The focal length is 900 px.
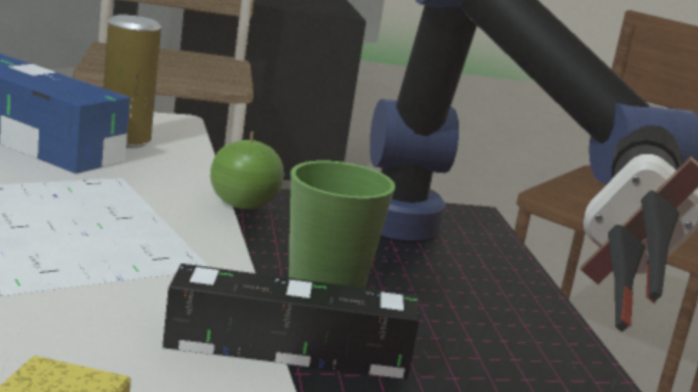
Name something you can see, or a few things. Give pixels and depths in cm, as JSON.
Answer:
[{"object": "can", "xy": [133, 70], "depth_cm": 95.4}, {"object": "box", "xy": [291, 321], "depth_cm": 60.8}, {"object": "cup", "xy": [336, 222], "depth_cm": 64.9}]

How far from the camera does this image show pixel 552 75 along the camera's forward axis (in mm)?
701

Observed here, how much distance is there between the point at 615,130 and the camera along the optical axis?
0.68 metres

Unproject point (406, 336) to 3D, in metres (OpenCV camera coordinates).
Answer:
(0.040, 0.095, 0.610)

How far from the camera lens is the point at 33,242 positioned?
0.74 metres

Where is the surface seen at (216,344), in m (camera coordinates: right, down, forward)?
(-0.087, 0.098, 0.616)

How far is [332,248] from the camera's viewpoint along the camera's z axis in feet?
2.16

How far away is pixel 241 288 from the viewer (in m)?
0.61

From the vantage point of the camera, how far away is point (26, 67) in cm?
96.5

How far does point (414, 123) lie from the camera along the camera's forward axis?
820 millimetres

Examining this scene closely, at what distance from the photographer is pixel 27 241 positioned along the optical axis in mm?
742
